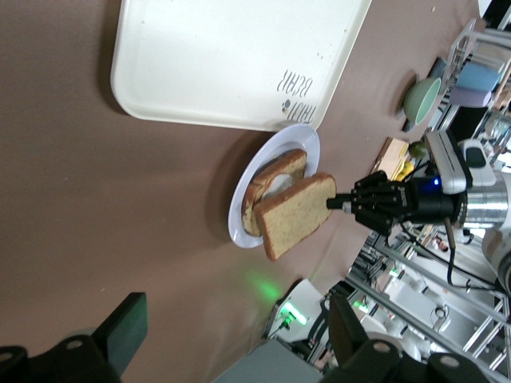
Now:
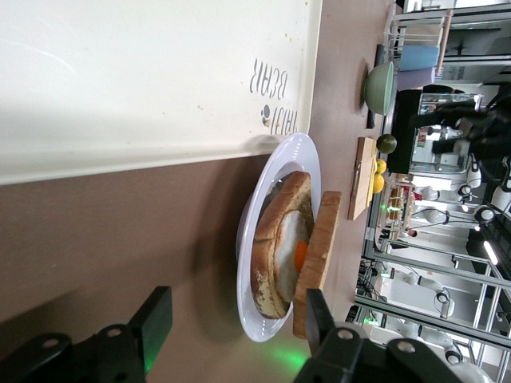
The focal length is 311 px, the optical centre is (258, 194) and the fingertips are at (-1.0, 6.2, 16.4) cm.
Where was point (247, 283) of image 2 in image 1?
[238, 204]
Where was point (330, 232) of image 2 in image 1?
[300, 189]
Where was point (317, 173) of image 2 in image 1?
[316, 155]
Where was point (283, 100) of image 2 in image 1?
[304, 98]
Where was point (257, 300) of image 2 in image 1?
[242, 218]
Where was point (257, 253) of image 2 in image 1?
[250, 190]
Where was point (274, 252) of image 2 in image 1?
[262, 193]
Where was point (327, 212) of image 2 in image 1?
[308, 180]
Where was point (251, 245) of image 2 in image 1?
[248, 183]
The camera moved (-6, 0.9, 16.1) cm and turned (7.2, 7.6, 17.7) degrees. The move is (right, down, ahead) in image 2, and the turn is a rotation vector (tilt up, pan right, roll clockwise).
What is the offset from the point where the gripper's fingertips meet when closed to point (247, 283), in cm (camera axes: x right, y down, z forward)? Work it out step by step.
Same point in image 1: (238, 204)
Lens distortion: small
Corrected for the turn = (238, 204) rotated by (-7.2, -7.6, -17.7) degrees = (206, 256)
Disparity in x = 206 − 247 = -41 px
Pixels from centre = 206 − 258 = -52 px
Depth = (focal length × move right − pixels from centre × move ahead) ÷ disparity = (311 × (-6) − (-52) × 16.1) ÷ (-41) = (-1866 − (-837.2)) ÷ (-41) = -1028.8 ÷ (-41) = 25.1 cm
Right of the camera = (x − centre x) × depth ÷ focal length = (247 − 258) × 25.1 ÷ 311 = -0.9 cm
Down from the camera = (y − centre y) × depth ÷ focal length = (283 − 194) × 25.1 ÷ 311 = 7.2 cm
From the fingertips = (right, down, depth) − fingertips = (-0.9, 7.2, 25.1) − (-1.0, 6.2, 16.4) = (0.1, 1.0, 8.7) cm
Between the fingers? no
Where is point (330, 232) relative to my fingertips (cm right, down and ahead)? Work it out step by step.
Same point in image 1: (300, 189)
Lens distortion: small
Corrected for the turn = (300, 189) rotated by (-7.2, -7.6, -17.7) degrees = (262, 221)
Disparity in x = 262 − 330 = -68 px
Pixels from centre = 262 − 258 = 4 px
Depth = (focal length × move right − pixels from centre × move ahead) ÷ disparity = (311 × (-6) − 4 × 16.1) ÷ (-68) = (-1866 − 64.4) ÷ (-68) = -1930.4 ÷ (-68) = 28.4 cm
Right of the camera = (x − centre x) × depth ÷ focal length = (330 − 258) × 28.4 ÷ 311 = 6.6 cm
Down from the camera = (y − centre y) × depth ÷ focal length = (232 − 194) × 28.4 ÷ 311 = 3.5 cm
From the fingertips = (right, down, depth) − fingertips = (6.6, 3.5, 28.4) − (-1.0, 6.2, 16.4) = (7.6, -2.7, 12.0) cm
Between the fingers? no
